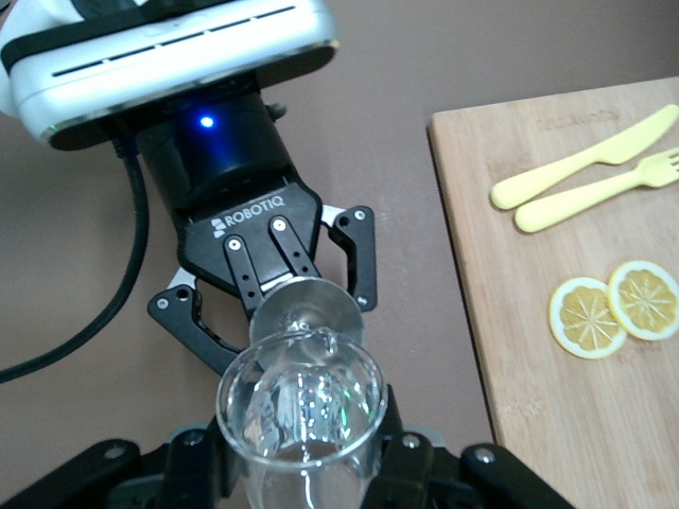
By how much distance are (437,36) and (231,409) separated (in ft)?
1.19

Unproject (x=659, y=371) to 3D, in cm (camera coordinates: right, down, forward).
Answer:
(23.1, 8.4, 29.6)

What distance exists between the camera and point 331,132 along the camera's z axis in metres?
0.35

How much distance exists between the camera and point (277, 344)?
14.0 cm

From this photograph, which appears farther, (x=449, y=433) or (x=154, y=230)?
(x=154, y=230)

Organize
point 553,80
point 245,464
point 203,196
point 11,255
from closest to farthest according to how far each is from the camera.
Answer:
point 245,464, point 203,196, point 11,255, point 553,80

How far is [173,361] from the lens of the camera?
1.025 feet

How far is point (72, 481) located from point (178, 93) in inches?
4.99

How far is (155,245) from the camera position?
329 mm

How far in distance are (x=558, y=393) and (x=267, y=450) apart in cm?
25.1

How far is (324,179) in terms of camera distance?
34.0 centimetres

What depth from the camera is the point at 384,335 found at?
316 millimetres

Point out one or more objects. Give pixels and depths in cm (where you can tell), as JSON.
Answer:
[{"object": "small conical metal cup", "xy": [310, 315], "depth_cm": 17.4}, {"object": "clear glass", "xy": [302, 408]}]

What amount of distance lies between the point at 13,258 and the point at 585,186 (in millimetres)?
455

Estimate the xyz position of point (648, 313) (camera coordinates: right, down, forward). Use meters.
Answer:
(0.224, 0.042, 0.298)

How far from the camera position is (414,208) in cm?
33.6

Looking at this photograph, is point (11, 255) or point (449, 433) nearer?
point (449, 433)

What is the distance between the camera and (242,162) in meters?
0.18
